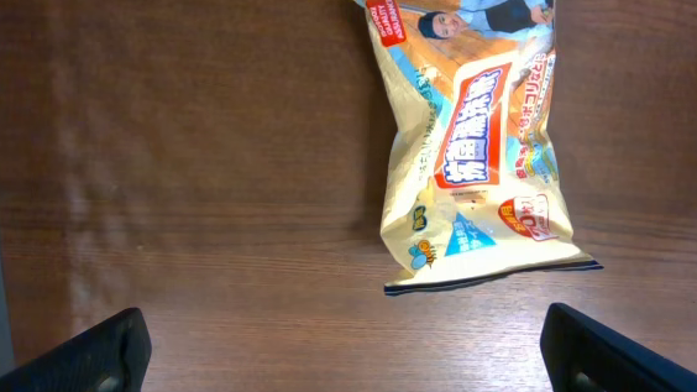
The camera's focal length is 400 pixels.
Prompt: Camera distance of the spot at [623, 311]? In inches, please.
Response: 12.6 inches

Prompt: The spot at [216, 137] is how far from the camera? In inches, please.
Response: 10.6 inches

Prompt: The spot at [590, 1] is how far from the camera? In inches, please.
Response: 10.3 inches

